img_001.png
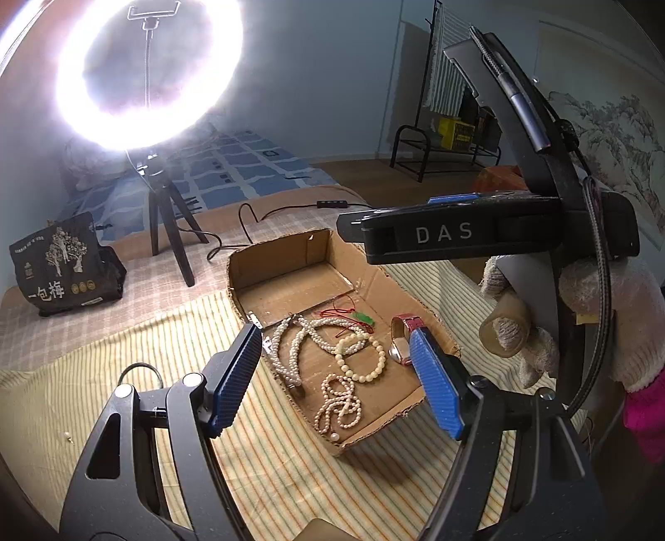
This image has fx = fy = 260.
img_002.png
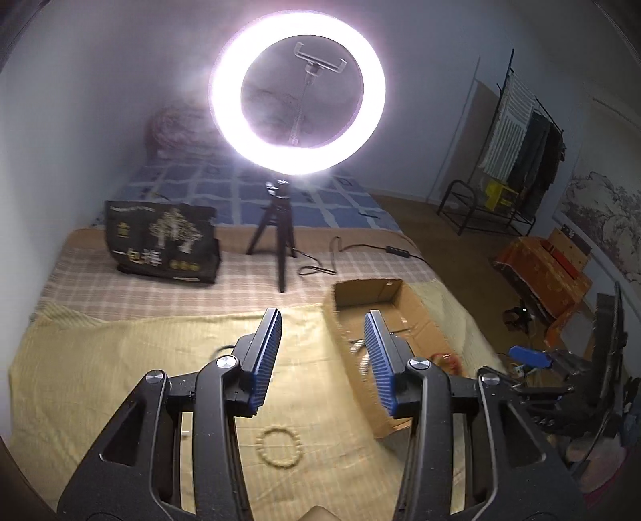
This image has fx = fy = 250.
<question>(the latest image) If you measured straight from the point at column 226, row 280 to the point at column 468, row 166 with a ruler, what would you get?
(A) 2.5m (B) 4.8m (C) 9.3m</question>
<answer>(A)</answer>
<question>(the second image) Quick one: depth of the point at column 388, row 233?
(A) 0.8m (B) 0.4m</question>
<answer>(A)</answer>
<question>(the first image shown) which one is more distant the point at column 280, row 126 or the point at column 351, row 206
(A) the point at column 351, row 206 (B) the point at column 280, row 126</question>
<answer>(B)</answer>
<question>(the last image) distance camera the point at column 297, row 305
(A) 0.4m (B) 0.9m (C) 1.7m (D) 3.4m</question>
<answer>(A)</answer>
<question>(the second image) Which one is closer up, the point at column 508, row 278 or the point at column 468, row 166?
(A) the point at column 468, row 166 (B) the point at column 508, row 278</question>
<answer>(B)</answer>
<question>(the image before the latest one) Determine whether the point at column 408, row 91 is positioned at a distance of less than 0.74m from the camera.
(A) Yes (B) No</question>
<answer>(B)</answer>
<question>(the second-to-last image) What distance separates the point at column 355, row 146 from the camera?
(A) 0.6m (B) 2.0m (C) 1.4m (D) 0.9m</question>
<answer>(B)</answer>
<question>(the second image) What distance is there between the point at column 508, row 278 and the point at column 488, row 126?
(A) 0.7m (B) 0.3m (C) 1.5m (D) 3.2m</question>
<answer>(C)</answer>
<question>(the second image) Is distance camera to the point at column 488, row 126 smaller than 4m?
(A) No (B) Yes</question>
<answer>(B)</answer>
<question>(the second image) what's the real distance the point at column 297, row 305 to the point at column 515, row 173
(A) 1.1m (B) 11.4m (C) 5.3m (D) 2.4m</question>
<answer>(D)</answer>
